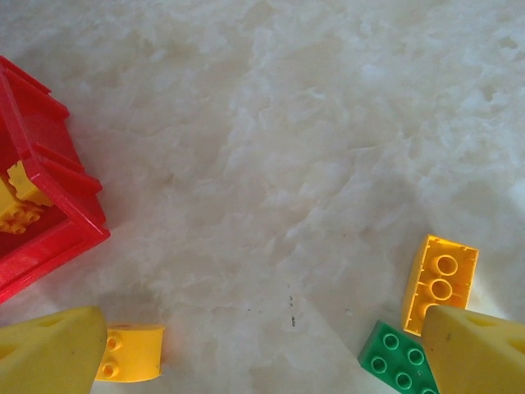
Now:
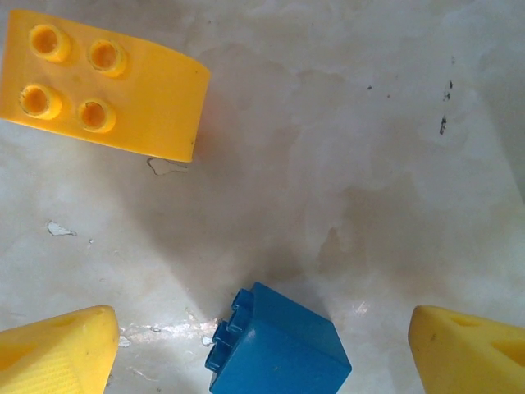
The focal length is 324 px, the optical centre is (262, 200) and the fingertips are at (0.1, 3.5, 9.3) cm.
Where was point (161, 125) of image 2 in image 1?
[140, 365]
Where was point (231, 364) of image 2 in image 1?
out of view
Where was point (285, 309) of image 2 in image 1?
out of view
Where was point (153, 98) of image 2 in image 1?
[134, 354]
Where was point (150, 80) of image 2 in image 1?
[132, 346]
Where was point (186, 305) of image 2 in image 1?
out of view
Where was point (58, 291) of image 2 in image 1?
out of view
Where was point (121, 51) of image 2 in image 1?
[118, 338]
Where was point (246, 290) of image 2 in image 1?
out of view
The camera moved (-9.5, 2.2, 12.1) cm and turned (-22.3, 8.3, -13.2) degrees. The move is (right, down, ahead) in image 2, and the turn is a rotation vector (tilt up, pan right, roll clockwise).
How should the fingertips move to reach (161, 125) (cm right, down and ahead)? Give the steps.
Match in image 1: (140, 365)
Lens distortion: small
Corrected for the turn = (140, 365) rotated by (22.3, -8.3, 13.2) degrees = (78, 198)
Disparity in x = 78 - 161 = -83 px
Pixels from centre = 78 - 262 = -184 px
Depth = (focal length * move right - pixels from centre * move ahead) / disparity = (324 * (-9.5) - (-184) * 12.1) / (-83) = (-3078 - (-2226.4)) / (-83) = -851.6 / (-83) = 10.3 cm
Right of the camera = (x - centre x) * depth / focal length = (161 - 262) * 10.3 / 324 = -3.2 cm
Down from the camera = (y - centre y) * depth / focal length = (125 - 200) * 10.3 / 324 = -2.4 cm
Offset = (right, down, depth) - fingertips = (-3.2, -2.4, 10.3) - (0.1, 3.5, 9.3) = (-3.3, -5.9, 1.0) cm
Between the fingers? no
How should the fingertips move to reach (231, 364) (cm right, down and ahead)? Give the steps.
Match in image 1: out of view, so can't triangulate
Depth: about 10.7 cm
Right of the camera = (x - centre x) * depth / focal length = (231 - 262) * 10.7 / 324 = -1.0 cm
Down from the camera = (y - centre y) * depth / focal length = (364 - 200) * 10.7 / 324 = 5.4 cm
Offset = (right, down, depth) - fingertips = (-1.0, 5.4, 10.7) - (0.1, 3.5, 9.3) = (-1.1, 1.9, 1.4) cm
Between the fingers? no
